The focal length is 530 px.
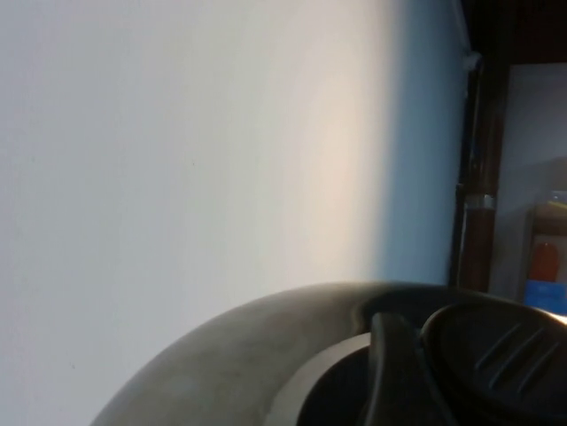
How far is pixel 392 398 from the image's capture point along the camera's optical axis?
7.9 centimetres

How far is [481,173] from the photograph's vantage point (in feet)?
3.300

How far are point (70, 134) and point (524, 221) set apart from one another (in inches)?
37.52

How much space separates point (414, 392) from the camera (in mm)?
81

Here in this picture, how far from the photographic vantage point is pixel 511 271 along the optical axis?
3.298 ft

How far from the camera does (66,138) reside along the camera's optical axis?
0.716ft

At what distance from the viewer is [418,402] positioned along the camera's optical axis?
78 mm

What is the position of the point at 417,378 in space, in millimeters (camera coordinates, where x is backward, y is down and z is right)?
(-85, 25, 22)

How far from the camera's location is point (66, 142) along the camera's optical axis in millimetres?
218

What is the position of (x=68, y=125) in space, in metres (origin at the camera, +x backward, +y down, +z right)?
(-0.218, -0.038, -0.086)

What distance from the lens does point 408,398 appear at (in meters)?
0.079

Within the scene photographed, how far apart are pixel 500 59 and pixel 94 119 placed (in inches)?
37.40

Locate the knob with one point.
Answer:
(505,354)
